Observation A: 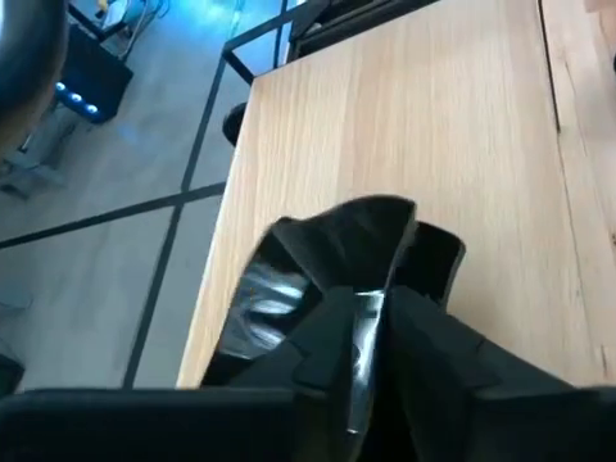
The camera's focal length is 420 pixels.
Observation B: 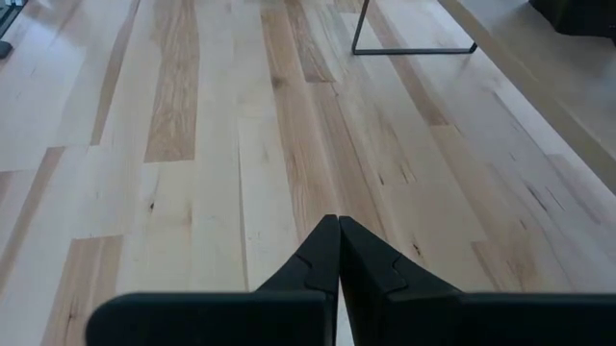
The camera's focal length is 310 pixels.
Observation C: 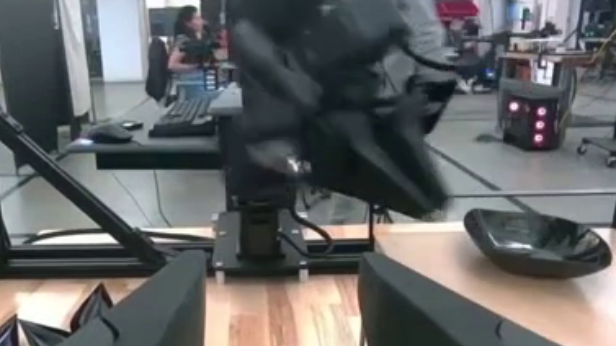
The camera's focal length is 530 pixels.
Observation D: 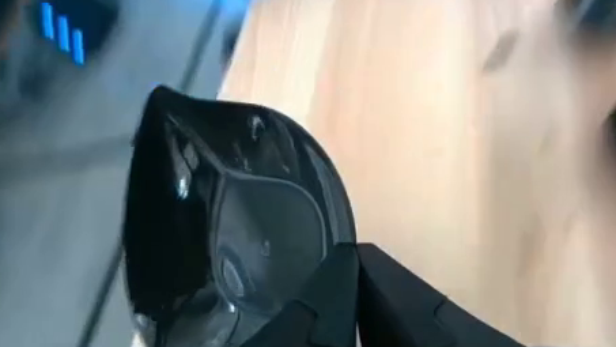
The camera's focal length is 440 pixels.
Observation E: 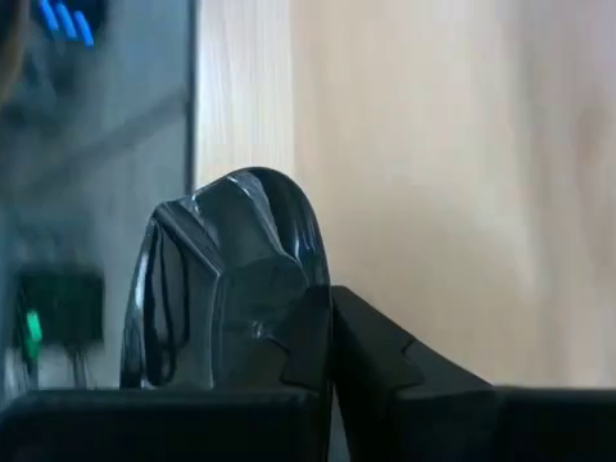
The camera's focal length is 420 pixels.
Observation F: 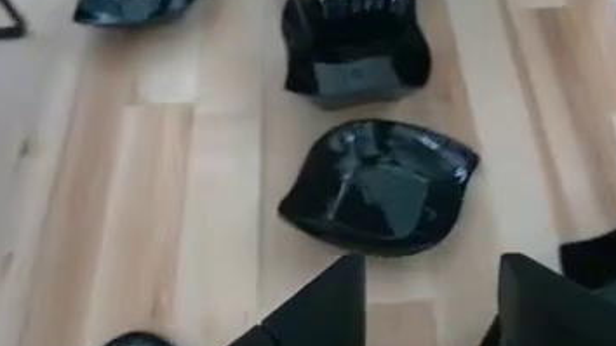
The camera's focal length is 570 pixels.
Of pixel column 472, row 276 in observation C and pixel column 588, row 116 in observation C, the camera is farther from pixel column 588, row 116 in observation C.
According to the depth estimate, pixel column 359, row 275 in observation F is 10 centimetres from the camera.
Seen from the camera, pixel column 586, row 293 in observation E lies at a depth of 25 centimetres.
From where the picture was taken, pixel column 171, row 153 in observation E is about 211 centimetres away.
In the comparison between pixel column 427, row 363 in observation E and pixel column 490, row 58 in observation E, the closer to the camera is pixel column 427, row 363 in observation E.
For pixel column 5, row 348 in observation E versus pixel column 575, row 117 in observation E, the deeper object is pixel column 5, row 348 in observation E.
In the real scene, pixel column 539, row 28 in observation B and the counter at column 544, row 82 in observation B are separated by 7 centimetres, point to point.
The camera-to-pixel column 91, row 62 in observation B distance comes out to 38 centimetres.
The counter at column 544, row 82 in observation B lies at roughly 18 centimetres from the camera.
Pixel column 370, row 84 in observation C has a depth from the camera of 35 centimetres.
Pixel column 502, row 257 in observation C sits 38 centimetres from the camera.
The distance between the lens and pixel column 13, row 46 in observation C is 304 centimetres.
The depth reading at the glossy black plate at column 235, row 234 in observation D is 15 centimetres.
